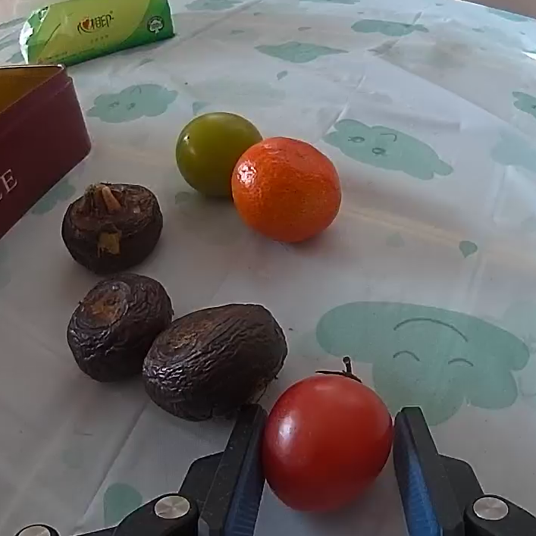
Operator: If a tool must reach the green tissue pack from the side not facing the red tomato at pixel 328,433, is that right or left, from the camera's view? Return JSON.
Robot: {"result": "left"}
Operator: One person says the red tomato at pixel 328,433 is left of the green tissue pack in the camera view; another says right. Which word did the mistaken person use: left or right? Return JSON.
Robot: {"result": "left"}
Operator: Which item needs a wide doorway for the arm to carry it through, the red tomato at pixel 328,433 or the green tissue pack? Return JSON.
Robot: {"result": "the green tissue pack"}
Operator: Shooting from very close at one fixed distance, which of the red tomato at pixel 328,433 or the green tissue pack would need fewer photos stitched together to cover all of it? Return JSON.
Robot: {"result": "the red tomato"}
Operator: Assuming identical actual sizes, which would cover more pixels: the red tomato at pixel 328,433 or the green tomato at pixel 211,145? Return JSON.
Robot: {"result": "the red tomato"}
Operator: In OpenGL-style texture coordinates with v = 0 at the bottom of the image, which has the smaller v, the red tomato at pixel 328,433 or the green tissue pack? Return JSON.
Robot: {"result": "the red tomato"}
